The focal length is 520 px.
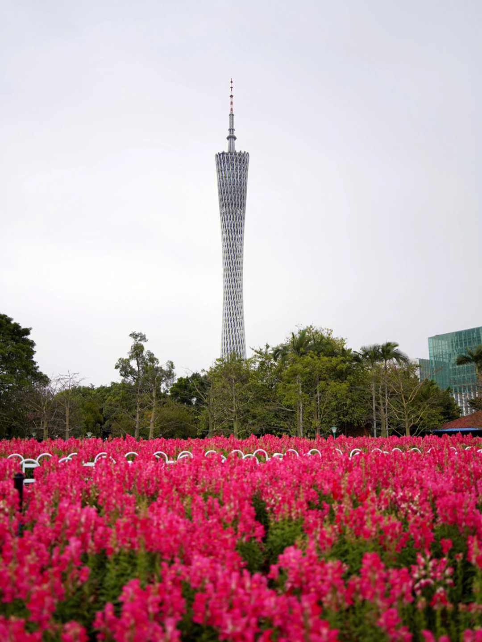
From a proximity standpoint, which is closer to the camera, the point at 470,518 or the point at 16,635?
the point at 16,635

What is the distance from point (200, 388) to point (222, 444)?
3852 centimetres

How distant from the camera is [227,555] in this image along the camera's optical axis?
11.5 ft

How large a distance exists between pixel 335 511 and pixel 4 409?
31638 millimetres

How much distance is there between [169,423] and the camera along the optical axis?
3341 centimetres

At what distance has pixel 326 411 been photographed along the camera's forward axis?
33.2 metres

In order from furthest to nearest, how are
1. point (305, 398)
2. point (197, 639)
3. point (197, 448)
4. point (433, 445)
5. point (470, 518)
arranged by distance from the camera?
point (305, 398)
point (433, 445)
point (197, 448)
point (470, 518)
point (197, 639)

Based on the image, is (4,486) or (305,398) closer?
(4,486)

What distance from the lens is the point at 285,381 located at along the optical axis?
109 ft

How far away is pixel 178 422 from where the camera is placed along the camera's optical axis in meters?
37.8

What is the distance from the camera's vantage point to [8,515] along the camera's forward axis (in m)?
4.54

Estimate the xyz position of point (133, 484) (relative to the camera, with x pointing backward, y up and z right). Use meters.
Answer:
(-6.11, -1.94, -1.27)

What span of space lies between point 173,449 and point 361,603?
8.36 m

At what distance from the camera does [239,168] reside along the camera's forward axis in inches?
2901

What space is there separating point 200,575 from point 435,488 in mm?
3254

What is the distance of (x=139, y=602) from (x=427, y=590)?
2.39 metres

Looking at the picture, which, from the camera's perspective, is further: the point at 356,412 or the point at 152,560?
the point at 356,412

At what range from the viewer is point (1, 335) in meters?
33.2

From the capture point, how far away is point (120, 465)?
631cm

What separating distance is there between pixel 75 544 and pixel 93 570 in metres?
0.58

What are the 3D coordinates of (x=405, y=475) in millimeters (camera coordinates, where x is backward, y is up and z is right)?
(-6254, -1880, 1991)

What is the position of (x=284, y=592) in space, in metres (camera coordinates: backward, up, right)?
(-3.46, -1.83, 0.29)

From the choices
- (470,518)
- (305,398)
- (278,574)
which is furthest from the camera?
(305,398)
